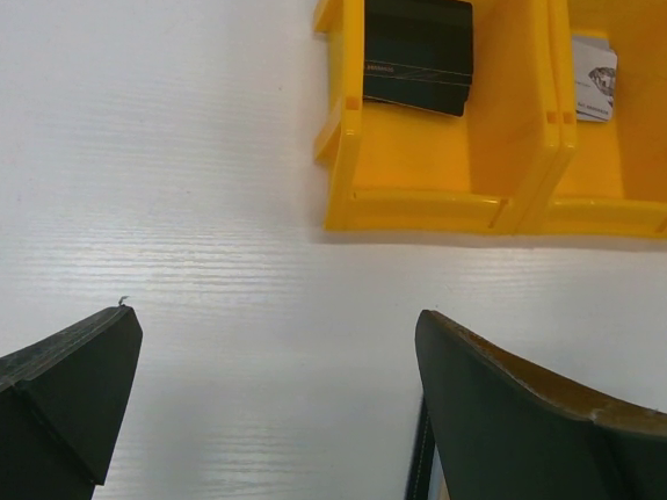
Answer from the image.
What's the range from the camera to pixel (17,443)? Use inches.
3 in
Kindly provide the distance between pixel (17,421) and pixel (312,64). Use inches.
12 in
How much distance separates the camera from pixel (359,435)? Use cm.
31 cm
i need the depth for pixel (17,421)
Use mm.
81 mm
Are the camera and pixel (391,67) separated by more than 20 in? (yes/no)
No
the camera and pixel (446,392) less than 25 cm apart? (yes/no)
Yes
